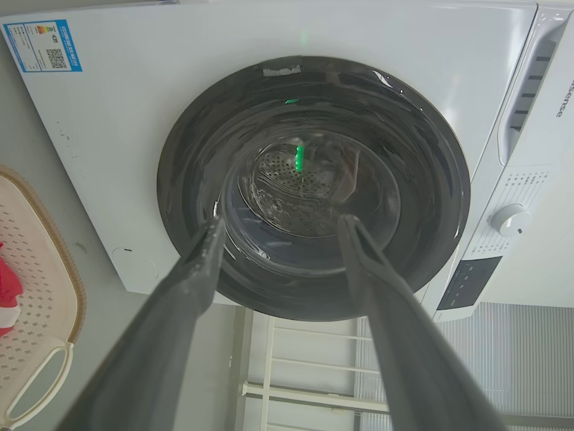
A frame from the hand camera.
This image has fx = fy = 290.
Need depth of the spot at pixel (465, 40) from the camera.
33.7 centimetres.
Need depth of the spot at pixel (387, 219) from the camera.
50.8 centimetres.
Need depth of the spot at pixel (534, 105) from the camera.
37.8 centimetres.
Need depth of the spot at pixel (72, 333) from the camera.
43.9 centimetres.
